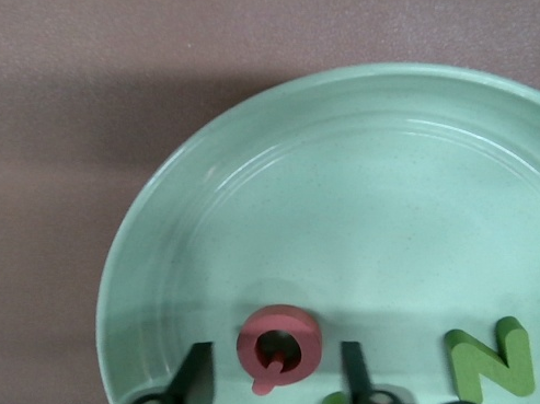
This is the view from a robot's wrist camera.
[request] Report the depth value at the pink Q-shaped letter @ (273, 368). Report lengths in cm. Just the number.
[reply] 16.3
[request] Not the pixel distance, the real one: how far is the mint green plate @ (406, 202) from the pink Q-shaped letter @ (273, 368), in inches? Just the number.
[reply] 3.2
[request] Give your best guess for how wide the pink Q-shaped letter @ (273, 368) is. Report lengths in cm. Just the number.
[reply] 3.3
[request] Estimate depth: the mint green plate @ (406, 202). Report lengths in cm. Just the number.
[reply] 15.0
